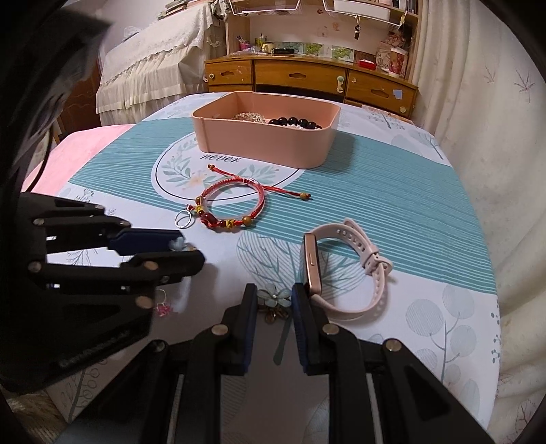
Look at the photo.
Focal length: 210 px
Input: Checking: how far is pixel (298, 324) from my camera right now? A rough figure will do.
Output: around 4 inches
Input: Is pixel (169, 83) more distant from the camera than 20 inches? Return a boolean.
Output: true
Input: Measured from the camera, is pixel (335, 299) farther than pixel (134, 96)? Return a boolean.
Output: false
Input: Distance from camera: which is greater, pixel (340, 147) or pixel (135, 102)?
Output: pixel (135, 102)
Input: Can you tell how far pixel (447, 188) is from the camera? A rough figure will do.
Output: around 8 inches
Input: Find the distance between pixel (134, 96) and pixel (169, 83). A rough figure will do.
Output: around 17 inches
